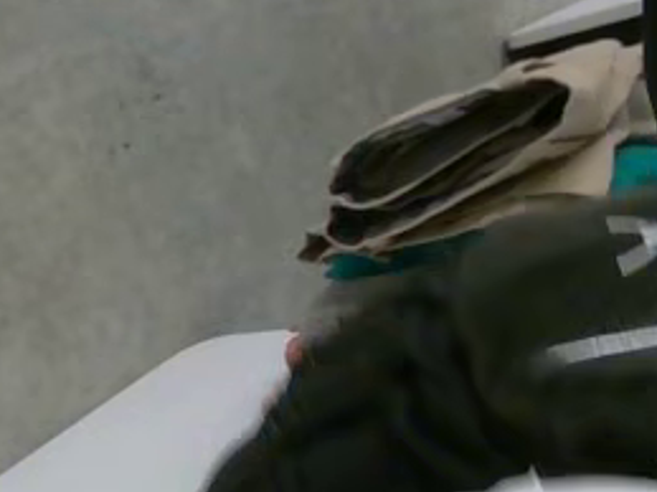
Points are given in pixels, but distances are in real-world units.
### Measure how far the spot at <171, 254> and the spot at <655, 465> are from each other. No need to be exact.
Looks like 83 centimetres.

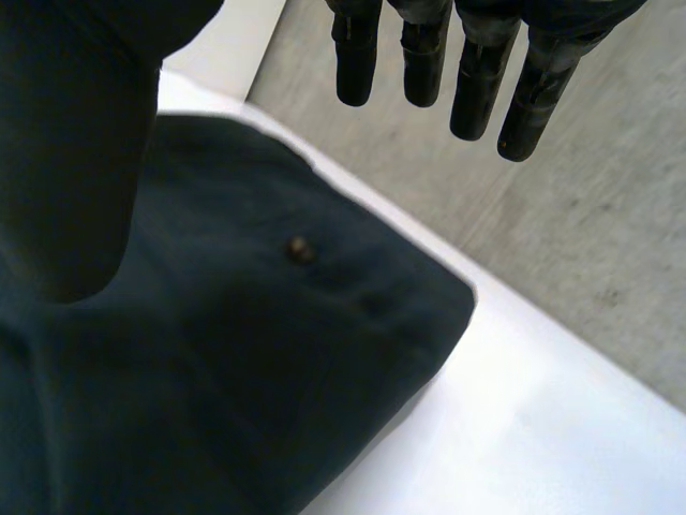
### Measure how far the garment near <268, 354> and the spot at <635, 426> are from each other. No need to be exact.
Looks like 41 centimetres.

